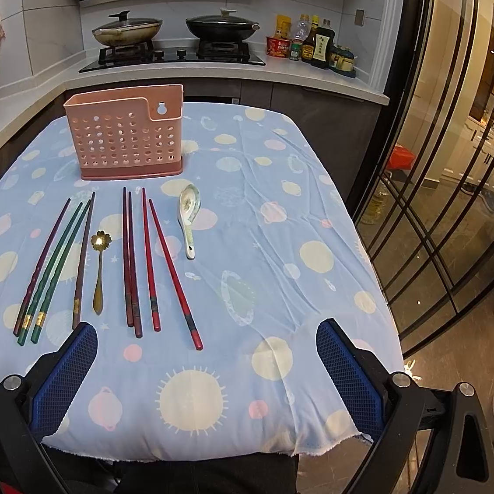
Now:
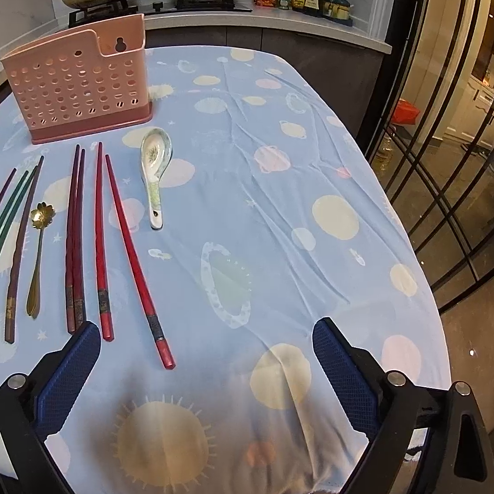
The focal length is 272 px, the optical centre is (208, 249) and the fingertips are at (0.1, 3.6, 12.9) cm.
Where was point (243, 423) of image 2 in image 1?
[246, 387]
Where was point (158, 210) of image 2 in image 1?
[192, 246]
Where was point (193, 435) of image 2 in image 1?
[213, 393]
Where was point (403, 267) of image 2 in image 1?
[365, 293]
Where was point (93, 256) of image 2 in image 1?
[145, 274]
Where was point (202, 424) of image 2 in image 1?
[219, 385]
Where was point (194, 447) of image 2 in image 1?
[213, 401]
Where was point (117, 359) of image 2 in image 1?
[162, 343]
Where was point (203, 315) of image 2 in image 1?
[221, 316]
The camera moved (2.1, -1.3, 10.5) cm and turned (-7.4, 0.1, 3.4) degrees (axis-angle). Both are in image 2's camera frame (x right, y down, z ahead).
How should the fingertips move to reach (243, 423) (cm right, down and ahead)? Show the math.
Same point in image 1: (246, 387)
Lens distortion: too large to triangulate
Depth ≈ 14.8 cm
Right of the camera ≈ 2.2 cm
Down from the camera ≈ 11.3 cm
Offset = (right, down, depth) - fingertips = (2.2, 11.3, 14.8) - (0.1, 3.6, 12.9) = (2.1, 7.7, 1.9) cm
Between the fingers? no
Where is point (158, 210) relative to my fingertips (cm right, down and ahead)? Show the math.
Same point in image 1: (192, 246)
Lens distortion: small
Without the rotation = (192, 246) rotated by (7.4, -0.1, -3.4) degrees = (190, 212)
Shift in x = 190 - 158 = 32 px
Pixels from centre = 190 - 208 = -18 px
Depth = (focal length * move right - pixels from centre * move ahead) / shift = (272 * 2.1 - (-18) * 10.5) / 32 = (571.2 - (-189)) / 32 = 760.2 / 32 = 23.8 cm
Right of the camera = (x - centre x) * depth / focal length = (158 - 208) * 23.8 / 272 = -4.4 cm
Down from the camera = (y - centre y) * depth / focal length = (210 - 249) * 23.8 / 272 = -3.4 cm
Offset = (right, down, depth) - fingertips = (-4.4, -3.4, 23.8) - (0.1, 3.6, 12.9) = (-4.5, -7.0, 10.9) cm
Between the fingers? no
